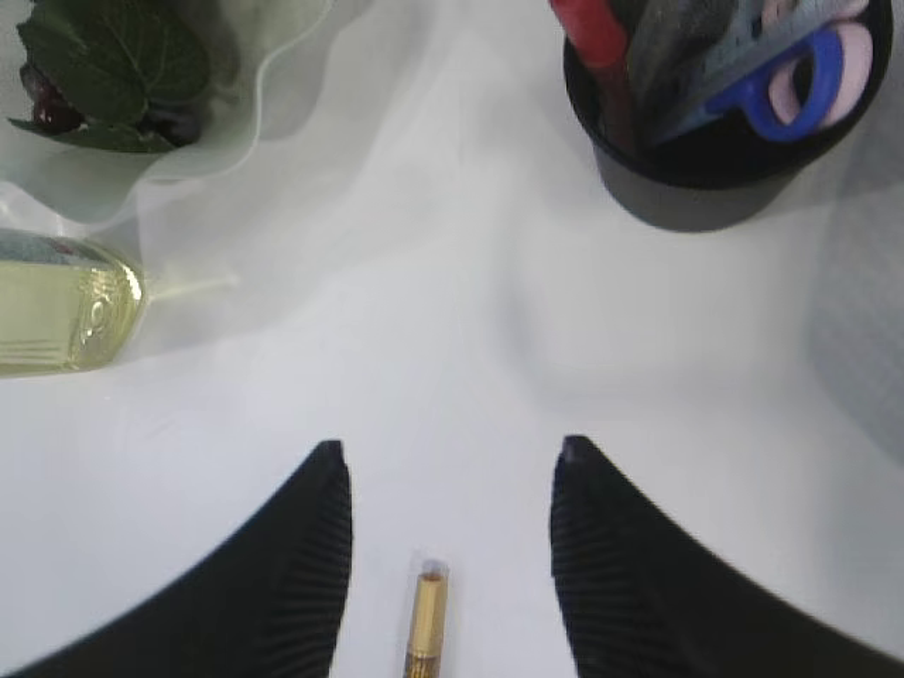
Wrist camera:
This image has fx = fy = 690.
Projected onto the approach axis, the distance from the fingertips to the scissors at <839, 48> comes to 7.9 centimetres.
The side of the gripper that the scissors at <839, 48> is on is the right.
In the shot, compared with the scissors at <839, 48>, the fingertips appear lower.
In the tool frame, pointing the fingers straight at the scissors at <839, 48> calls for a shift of 9.7 centimetres right and 6.1 centimetres up.
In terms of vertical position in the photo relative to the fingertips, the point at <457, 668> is further down.
